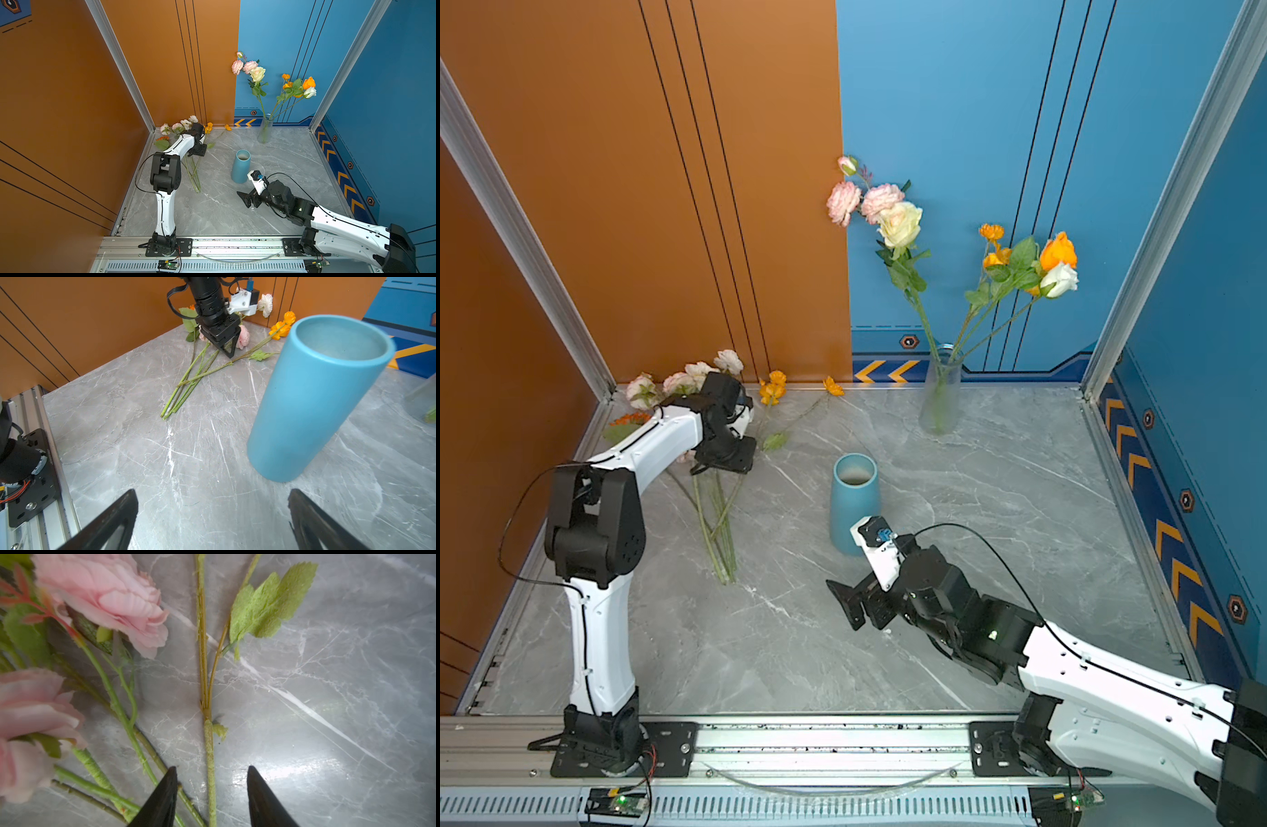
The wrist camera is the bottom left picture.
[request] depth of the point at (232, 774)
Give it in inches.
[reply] 5.6 in
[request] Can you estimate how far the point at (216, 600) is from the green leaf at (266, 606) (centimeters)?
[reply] 3.9 cm
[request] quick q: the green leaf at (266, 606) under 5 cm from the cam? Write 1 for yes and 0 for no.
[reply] 0
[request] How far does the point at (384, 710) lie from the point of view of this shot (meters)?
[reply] 0.130 m
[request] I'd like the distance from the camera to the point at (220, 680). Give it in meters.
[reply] 0.131 m
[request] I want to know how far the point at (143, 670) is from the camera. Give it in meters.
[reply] 0.132 m
